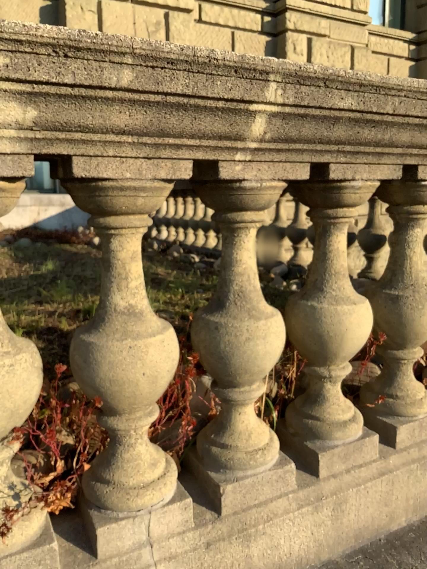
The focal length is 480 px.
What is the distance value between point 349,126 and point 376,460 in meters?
0.79

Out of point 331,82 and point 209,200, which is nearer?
point 331,82

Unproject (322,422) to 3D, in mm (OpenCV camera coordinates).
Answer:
(261, 342, 1133)

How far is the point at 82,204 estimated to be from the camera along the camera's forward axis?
2.61 ft

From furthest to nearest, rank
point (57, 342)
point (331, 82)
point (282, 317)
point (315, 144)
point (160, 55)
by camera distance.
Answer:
1. point (57, 342)
2. point (282, 317)
3. point (315, 144)
4. point (331, 82)
5. point (160, 55)

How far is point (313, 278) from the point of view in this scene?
1121mm

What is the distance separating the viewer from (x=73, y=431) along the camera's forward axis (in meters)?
1.08

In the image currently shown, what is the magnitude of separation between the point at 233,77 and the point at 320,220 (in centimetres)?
45

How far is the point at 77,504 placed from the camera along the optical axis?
958 mm

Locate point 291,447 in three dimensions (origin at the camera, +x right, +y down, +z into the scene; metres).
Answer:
(0.19, 0.41, 1.17)

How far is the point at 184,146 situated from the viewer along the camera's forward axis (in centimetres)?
79

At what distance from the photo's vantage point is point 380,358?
129 cm

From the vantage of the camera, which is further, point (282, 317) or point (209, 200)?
point (282, 317)

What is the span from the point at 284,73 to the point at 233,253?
35 cm

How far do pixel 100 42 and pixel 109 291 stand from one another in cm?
41

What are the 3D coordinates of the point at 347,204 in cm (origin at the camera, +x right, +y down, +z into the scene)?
(30, -16, 105)

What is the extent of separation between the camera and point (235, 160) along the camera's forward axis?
0.85m

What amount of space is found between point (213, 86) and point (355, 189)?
443mm

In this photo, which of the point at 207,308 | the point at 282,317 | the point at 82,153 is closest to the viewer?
the point at 82,153

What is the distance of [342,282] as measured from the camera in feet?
3.65

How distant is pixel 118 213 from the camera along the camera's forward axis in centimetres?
81

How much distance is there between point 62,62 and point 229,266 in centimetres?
49

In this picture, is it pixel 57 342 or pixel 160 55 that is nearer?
pixel 160 55
